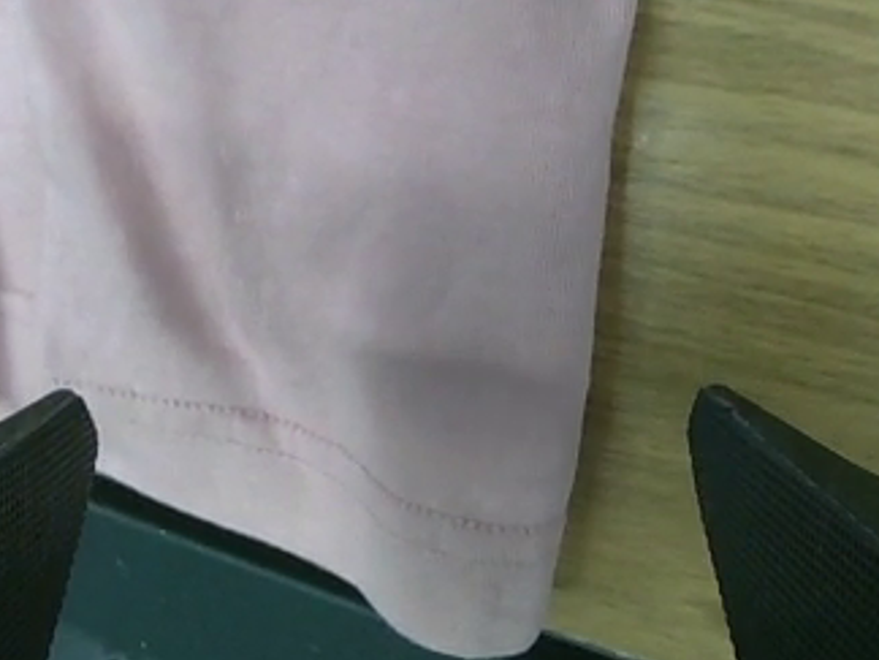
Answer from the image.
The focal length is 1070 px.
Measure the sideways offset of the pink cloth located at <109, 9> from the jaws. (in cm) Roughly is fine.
5 cm left

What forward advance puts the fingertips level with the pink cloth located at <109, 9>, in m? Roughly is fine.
0.08 m

